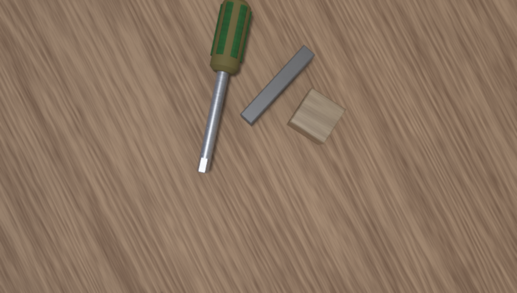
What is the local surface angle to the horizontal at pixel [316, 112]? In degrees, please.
0°
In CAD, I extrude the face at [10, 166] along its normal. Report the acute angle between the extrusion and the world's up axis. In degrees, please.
0°
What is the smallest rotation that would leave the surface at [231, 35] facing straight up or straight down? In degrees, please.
8°
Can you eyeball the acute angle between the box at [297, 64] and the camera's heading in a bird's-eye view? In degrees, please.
44°
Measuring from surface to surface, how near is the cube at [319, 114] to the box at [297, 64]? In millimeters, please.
13 mm
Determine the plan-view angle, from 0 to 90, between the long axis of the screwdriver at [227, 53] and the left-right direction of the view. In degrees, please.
78°
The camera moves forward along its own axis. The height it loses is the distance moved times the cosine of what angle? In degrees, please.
1°
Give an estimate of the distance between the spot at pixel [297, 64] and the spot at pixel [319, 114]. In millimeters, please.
37 mm
